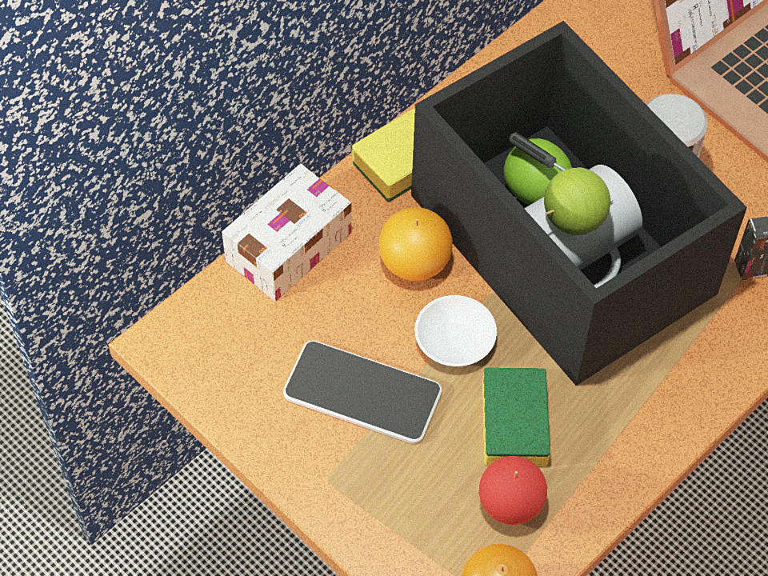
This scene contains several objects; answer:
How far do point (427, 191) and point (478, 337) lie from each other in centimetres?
17.7

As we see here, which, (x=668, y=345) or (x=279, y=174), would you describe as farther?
(x=279, y=174)

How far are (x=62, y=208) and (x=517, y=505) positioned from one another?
65.5cm

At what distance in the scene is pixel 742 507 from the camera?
270.1cm

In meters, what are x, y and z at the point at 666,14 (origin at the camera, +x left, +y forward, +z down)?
(-0.326, 1.994, -0.316)

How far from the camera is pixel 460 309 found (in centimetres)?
187.4

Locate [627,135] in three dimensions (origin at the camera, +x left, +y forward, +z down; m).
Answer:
(-0.263, 1.862, -0.164)

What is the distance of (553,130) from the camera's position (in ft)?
6.581

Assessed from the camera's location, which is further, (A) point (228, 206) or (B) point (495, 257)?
(A) point (228, 206)

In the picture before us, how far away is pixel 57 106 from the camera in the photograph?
1856 mm

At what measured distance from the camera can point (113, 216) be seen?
2085 millimetres

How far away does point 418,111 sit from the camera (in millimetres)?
1822

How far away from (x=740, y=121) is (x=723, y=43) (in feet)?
0.381

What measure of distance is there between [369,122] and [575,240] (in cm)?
67.4

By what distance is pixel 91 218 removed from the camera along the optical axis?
6.730ft

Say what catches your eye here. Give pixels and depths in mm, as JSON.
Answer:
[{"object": "screwdriver", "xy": [534, 151], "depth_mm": 1869}, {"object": "box", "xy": [287, 232], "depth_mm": 1862}]

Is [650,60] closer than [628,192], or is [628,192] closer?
[628,192]

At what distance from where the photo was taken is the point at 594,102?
6.193 feet
